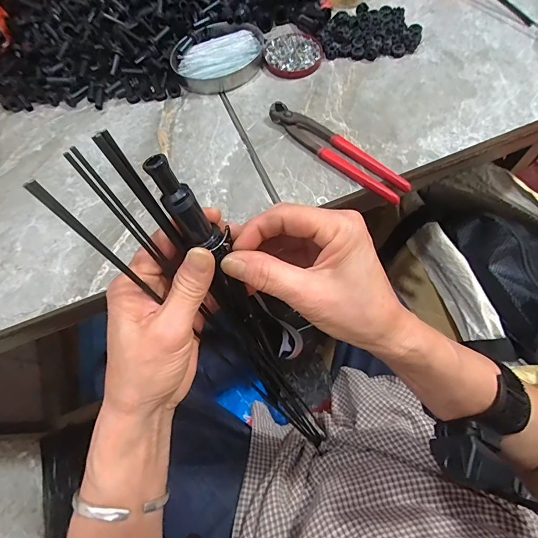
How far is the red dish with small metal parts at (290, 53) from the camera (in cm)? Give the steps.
Edge pixels: (264, 55), (323, 55)
Actual size across the view ~ 8.6 cm
Size in pixels = 323 - 264 = 59 px
Focal length ~ 350 px
Depth = focal length * actual size / size in pixels = 350 * 8.6 / 59 = 51.0 cm
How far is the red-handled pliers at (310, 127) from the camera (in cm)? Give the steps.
Edge pixels: (271, 105), (405, 193)
Actual size across the view ~ 19.5 cm
Size in pixels = sqrt((405 - 271)**2 + (193 - 105)**2) = 160 px
Depth = focal length * actual size / size in pixels = 350 * 19.5 / 160 = 42.7 cm
